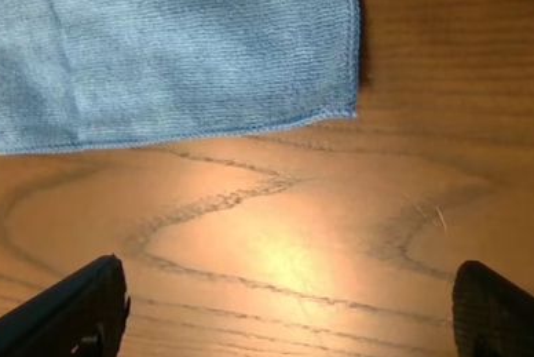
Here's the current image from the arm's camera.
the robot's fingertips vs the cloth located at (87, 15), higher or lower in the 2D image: lower
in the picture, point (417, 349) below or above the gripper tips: below
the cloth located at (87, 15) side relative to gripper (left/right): left
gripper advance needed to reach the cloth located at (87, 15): 0.15 m
